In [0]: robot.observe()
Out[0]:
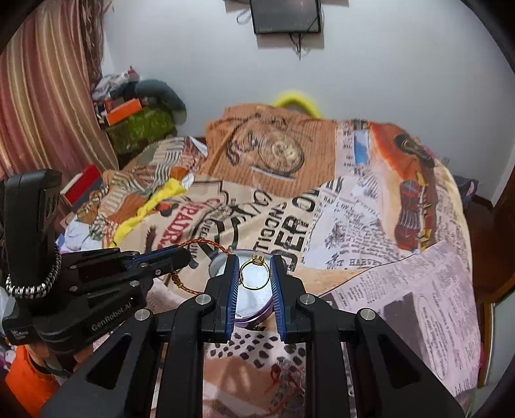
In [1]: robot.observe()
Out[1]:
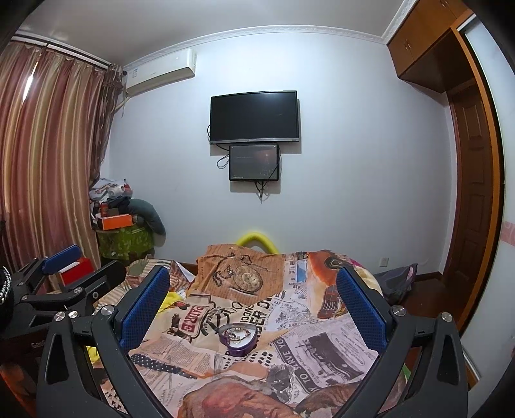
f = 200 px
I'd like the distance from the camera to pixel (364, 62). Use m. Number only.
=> 1.224
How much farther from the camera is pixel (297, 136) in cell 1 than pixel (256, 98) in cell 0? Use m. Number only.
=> 0.210
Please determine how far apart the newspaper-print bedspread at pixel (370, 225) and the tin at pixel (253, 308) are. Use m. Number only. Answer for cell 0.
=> 0.237
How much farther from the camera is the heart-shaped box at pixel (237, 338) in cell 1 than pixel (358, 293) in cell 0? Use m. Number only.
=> 0.232
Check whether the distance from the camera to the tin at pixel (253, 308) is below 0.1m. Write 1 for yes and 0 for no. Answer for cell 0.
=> 0
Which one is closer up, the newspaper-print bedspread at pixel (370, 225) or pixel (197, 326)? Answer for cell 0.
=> pixel (197, 326)
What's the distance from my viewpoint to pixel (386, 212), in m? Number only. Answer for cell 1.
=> 1.437
